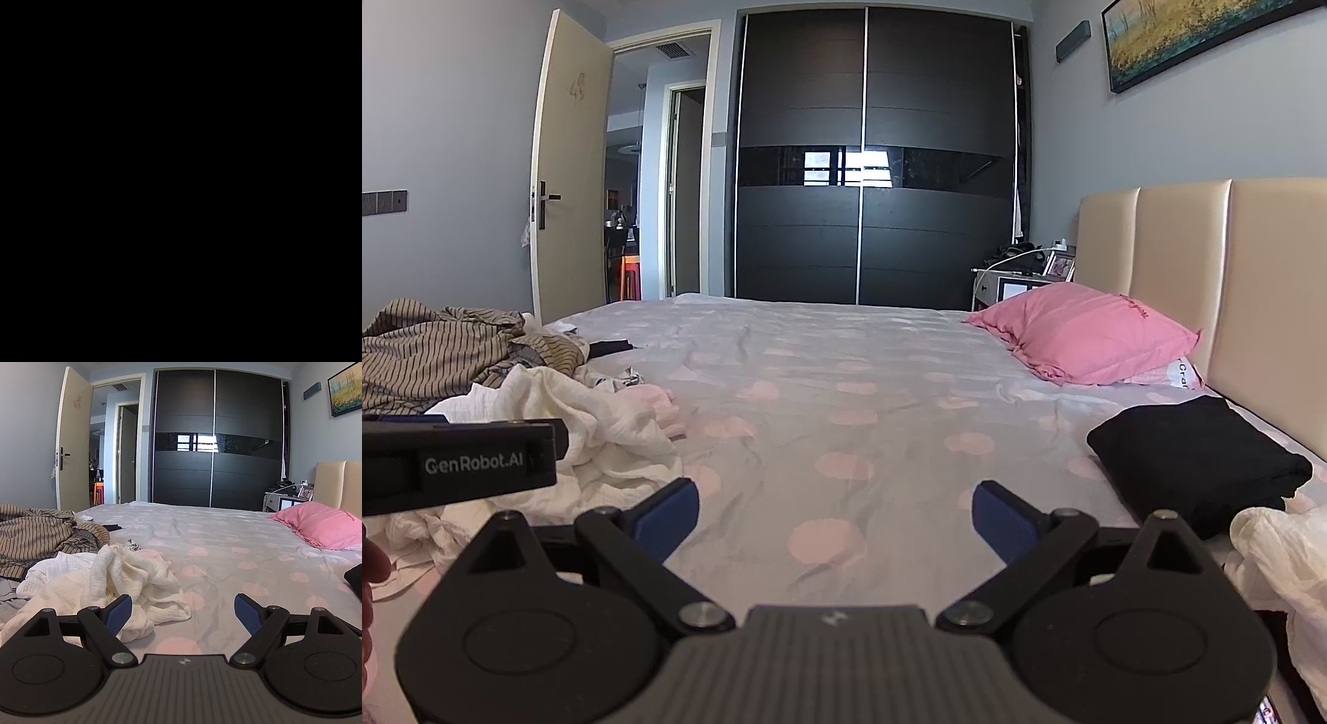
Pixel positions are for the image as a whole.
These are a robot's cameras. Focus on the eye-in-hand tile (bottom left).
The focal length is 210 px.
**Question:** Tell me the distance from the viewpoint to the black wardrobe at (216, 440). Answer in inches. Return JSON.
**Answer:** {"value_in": 92.0}

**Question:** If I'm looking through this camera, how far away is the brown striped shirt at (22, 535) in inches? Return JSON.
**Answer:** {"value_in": 17.2}

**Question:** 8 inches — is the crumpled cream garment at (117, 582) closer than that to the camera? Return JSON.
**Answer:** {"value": false}

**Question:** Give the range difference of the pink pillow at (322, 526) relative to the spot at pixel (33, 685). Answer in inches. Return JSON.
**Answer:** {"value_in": 33.3}

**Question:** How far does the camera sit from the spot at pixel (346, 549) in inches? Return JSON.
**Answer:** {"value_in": 32.6}

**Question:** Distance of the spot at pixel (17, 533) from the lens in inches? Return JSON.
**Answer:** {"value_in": 17.0}

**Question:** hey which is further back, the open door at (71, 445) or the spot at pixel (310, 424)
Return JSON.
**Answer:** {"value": "open door at (71, 445)"}

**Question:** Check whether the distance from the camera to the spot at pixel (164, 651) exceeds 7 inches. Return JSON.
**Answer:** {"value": true}

